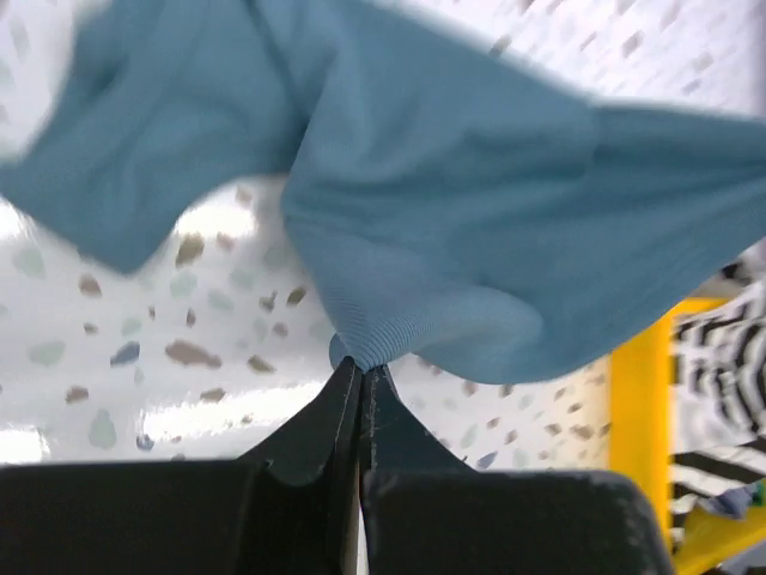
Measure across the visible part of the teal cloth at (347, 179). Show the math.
Actual span: about 34.1 cm
Endpoints: (64, 94), (695, 285)
Span in pixels = sqrt((695 - 64)^2 + (285 - 94)^2) = 659 px
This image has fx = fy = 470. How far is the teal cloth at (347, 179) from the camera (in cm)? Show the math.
Depth = focal length * actual span / span in pixels = 470 * 34.1 / 659 = 24.3 cm
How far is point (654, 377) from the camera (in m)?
0.40
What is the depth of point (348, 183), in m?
0.25
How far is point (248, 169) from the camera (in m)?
0.27
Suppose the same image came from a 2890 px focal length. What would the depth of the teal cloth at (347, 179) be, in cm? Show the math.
Depth = focal length * actual span / span in pixels = 2890 * 34.1 / 659 = 149.5 cm
